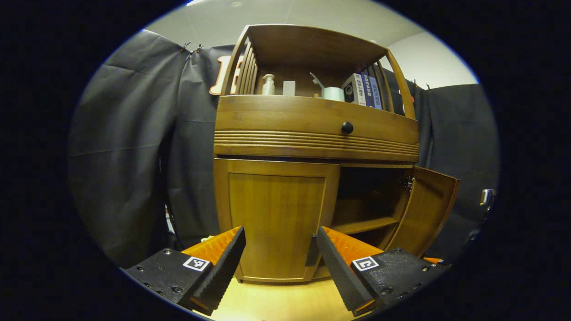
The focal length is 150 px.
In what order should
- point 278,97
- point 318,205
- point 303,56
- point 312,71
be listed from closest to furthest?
point 278,97 < point 318,205 < point 303,56 < point 312,71

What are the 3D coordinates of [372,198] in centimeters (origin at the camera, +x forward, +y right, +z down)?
(51.7, 36.1, 17.7)

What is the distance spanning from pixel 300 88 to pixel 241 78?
340mm

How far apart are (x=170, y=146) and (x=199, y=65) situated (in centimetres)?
58.4

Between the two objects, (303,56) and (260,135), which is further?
(303,56)

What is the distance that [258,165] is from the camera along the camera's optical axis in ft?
0.937

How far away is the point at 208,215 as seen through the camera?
678 millimetres

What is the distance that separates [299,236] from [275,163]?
22.2 centimetres

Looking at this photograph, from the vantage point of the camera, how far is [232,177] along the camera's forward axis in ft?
0.948

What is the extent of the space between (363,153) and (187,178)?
74.7cm

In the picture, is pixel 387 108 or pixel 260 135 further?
pixel 387 108

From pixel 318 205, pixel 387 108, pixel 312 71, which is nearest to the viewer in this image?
pixel 318 205

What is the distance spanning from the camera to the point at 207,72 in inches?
24.47

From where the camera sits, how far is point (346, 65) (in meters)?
0.560

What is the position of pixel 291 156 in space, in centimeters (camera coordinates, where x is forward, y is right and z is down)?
(28.4, 1.1, -1.0)

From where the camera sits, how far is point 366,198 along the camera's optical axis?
54.9 centimetres

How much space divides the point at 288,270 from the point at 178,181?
652 millimetres

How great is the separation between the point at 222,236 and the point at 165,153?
25.28 inches

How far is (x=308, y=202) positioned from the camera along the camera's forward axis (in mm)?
310

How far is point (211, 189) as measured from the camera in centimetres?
67.1

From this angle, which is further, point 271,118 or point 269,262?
point 269,262

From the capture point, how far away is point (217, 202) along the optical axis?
11.54 inches

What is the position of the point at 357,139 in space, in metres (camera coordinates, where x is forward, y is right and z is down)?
(0.285, 0.154, -0.051)
